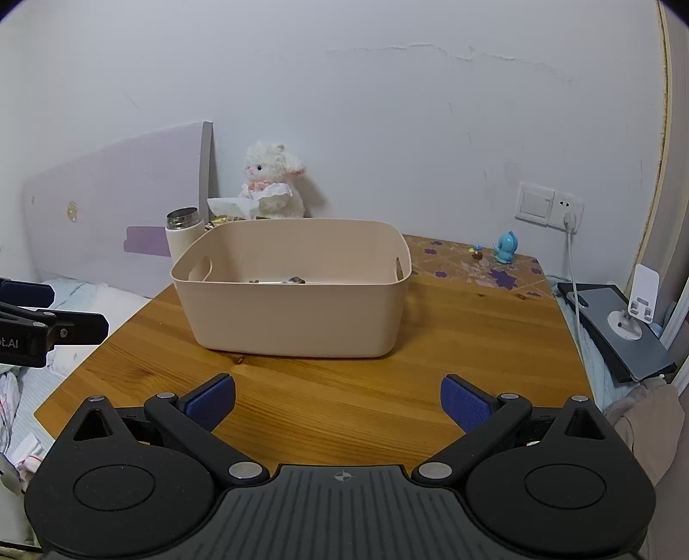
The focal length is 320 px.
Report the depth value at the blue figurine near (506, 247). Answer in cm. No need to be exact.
60cm
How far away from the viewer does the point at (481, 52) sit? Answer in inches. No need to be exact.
18in
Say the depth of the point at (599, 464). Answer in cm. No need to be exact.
5cm
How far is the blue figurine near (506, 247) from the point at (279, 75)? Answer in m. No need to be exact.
0.63m
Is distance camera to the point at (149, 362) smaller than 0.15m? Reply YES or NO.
NO
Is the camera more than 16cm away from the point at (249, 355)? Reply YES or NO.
YES
